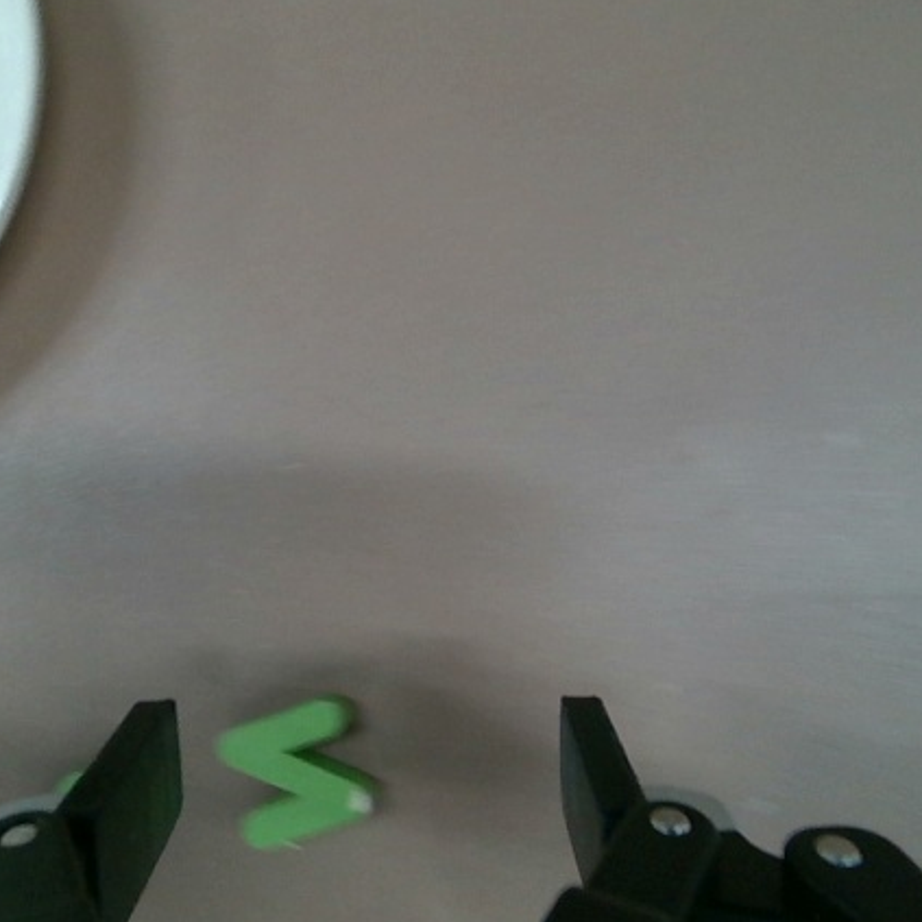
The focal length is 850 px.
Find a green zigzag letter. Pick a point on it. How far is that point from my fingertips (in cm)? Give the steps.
Where the fingertips would meet: at (368, 729), depth ≈ 16.4 cm
Green zigzag letter: at (297, 772), depth ≈ 20.7 cm
Ahead = object depth − fingertip depth = 20.7 − 16.4 = 4.3 cm
Right of the fingertips ≈ -2.0 cm
Down from the fingertips ≈ 2.7 cm
Distance = √(ahead² + right² + down²) = √(4.3² + (-2.0)² + 2.7²) = 5.5 cm
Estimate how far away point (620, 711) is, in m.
0.207
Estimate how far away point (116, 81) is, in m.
0.243
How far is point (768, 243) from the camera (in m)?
0.218
